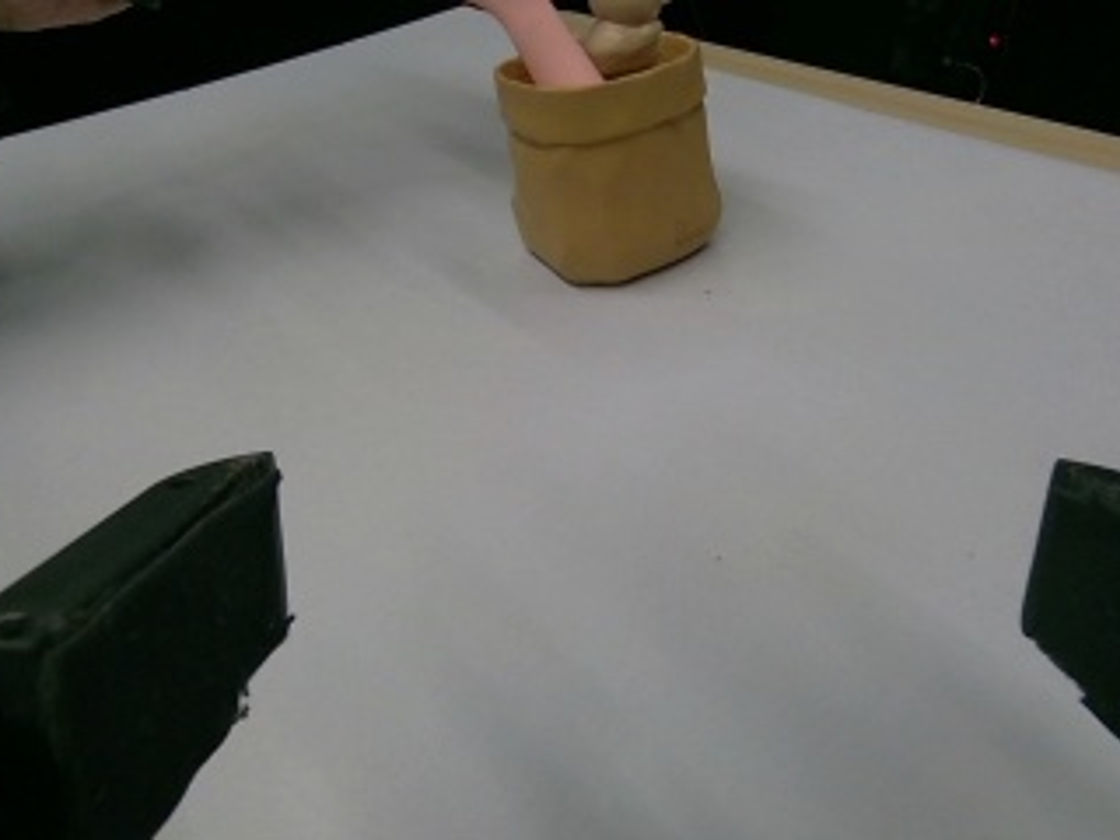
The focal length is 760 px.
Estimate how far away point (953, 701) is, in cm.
16.4
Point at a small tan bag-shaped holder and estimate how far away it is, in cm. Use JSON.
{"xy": [617, 204], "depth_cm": 28.0}
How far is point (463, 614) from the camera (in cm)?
19.4
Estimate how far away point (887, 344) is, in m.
0.259
